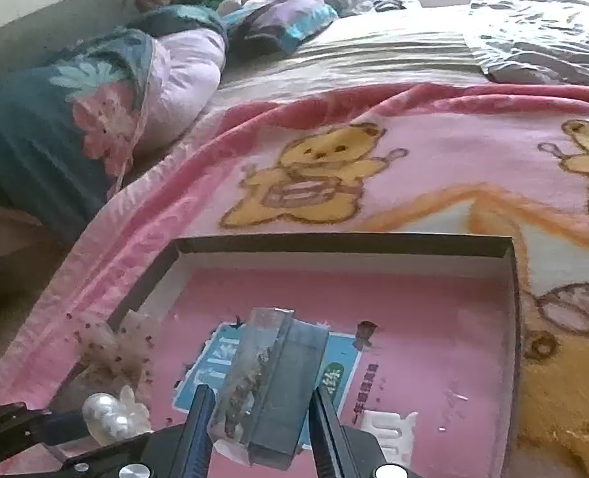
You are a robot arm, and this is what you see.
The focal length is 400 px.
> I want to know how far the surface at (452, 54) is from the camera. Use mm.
731 millimeters
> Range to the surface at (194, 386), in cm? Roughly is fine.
27 centimeters
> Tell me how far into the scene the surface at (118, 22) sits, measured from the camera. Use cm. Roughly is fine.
156 centimeters
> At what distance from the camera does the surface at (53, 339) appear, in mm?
377 millimeters
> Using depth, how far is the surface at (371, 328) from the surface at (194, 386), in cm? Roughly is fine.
13 centimeters
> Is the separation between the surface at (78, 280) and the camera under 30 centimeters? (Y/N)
N
